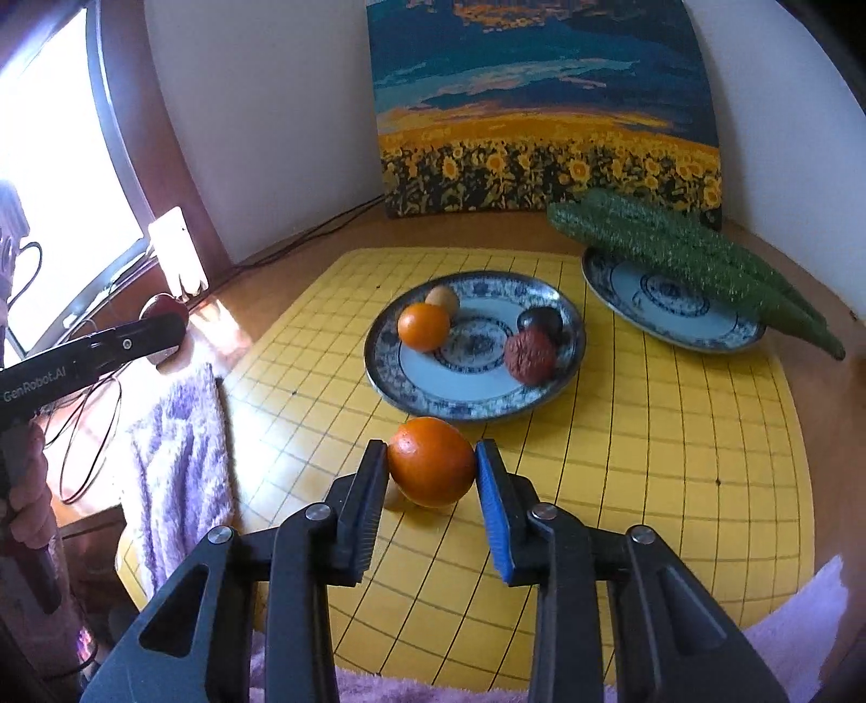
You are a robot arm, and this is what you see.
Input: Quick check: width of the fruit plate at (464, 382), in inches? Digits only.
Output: 5.8
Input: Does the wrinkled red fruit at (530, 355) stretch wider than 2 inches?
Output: no
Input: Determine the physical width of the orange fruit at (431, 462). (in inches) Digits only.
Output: 1.3
